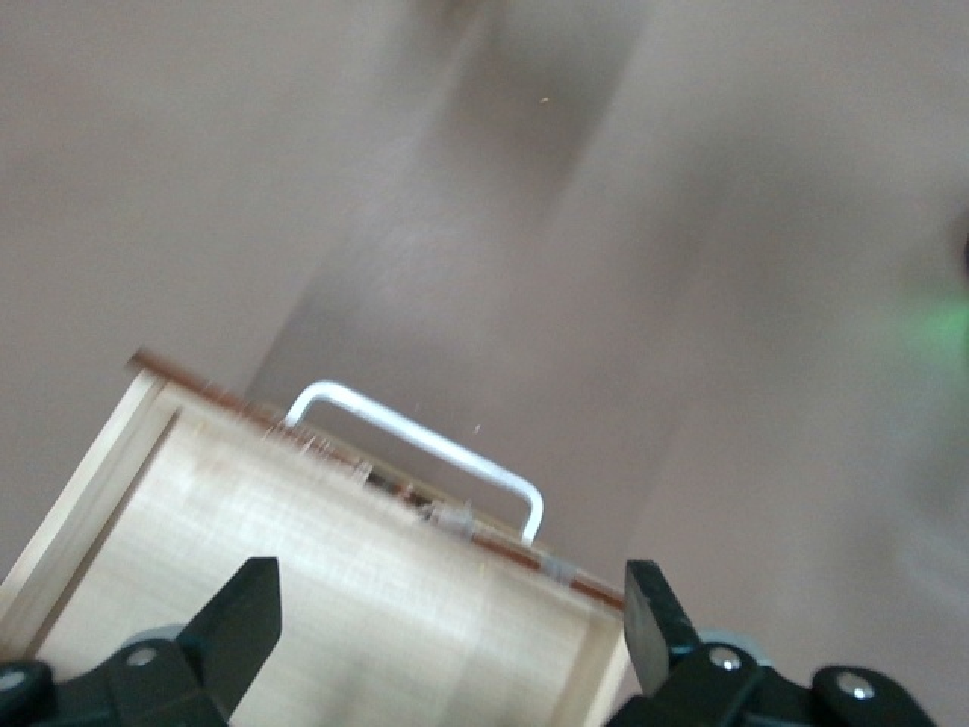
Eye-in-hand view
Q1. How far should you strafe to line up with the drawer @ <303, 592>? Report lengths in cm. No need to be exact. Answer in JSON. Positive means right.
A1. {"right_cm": -10}

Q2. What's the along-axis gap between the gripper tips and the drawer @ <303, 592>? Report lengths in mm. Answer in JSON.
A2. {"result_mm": 187}

